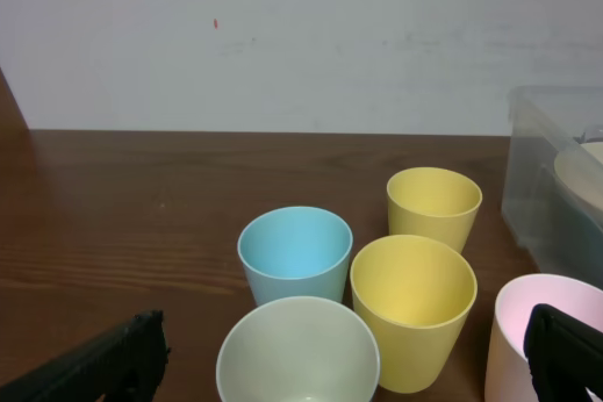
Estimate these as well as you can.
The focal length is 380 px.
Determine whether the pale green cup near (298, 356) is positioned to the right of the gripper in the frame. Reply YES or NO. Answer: NO
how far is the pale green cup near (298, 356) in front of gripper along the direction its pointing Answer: Roughly 8.4 cm
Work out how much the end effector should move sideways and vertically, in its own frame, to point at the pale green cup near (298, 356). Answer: Left 2.3 cm / down 10.9 cm
